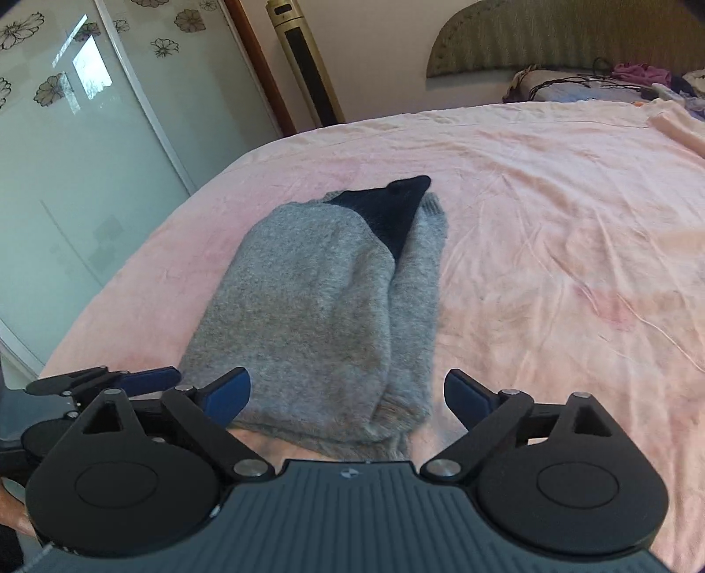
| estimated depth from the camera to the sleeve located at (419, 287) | 8.5in |
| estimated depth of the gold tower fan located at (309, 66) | 42.6in |
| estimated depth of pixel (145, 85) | 30.5in |
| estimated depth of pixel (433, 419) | 6.8in |
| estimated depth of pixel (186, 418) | 2.7in |
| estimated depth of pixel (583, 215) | 9.4in |
